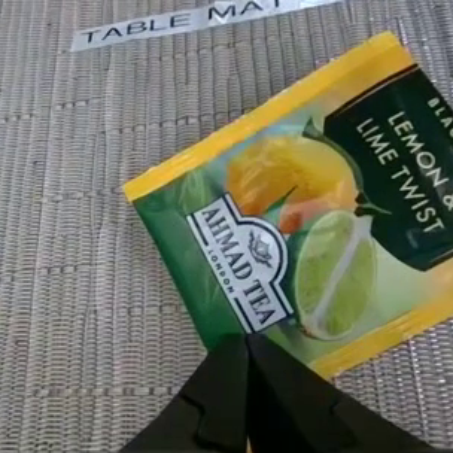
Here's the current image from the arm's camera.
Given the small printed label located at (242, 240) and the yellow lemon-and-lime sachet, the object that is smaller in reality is the small printed label.
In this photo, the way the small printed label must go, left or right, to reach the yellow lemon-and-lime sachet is right.
